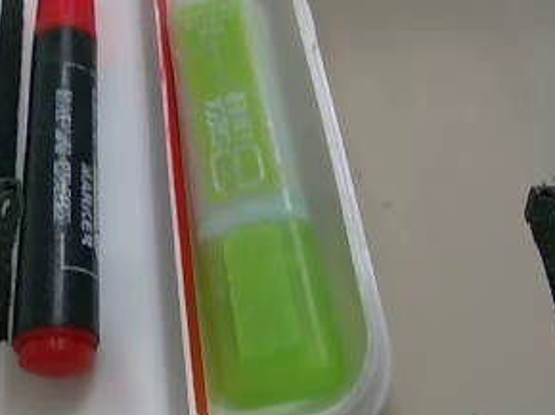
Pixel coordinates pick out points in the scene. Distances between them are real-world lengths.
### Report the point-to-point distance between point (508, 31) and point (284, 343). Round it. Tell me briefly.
Approximately 10 cm.

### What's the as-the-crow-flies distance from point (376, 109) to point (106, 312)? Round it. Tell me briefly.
About 8 cm apart.

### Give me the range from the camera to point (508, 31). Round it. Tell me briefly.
Close to 20 cm.

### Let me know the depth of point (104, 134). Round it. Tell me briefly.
Around 20 cm.

